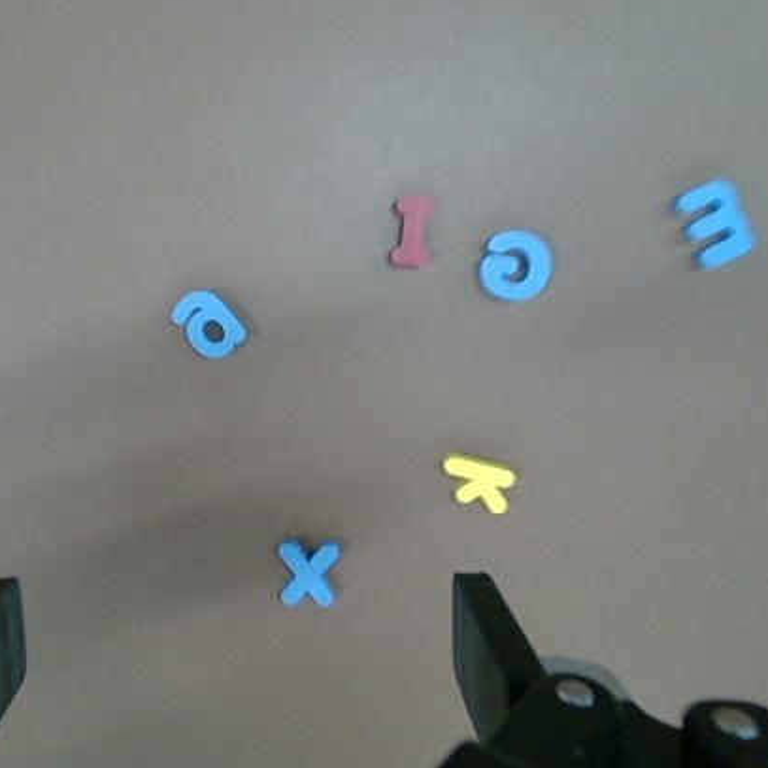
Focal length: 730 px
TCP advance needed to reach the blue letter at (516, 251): 0.184 m
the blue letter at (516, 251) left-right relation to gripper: Right
